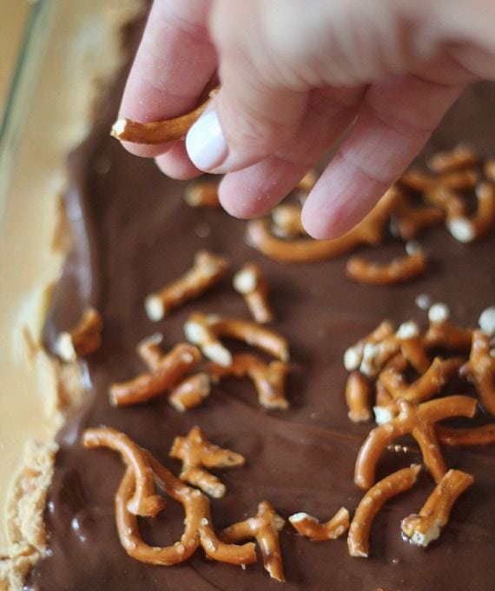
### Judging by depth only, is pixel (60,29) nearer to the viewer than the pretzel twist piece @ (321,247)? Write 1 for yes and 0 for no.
0

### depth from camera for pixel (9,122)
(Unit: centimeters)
Approximately 38.0 centimeters.

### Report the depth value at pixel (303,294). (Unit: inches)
About 13.5 inches.

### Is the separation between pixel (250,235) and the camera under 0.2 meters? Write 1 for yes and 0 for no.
0

